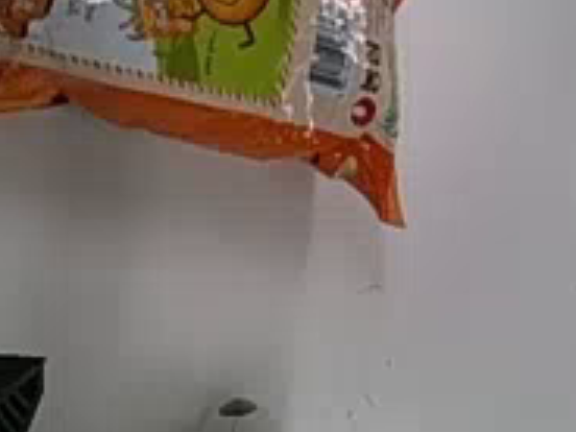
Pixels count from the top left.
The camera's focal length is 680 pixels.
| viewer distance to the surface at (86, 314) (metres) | 0.270 |
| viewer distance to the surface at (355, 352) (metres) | 0.327 |
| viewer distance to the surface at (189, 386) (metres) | 0.286 |
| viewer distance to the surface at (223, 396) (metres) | 0.293 |
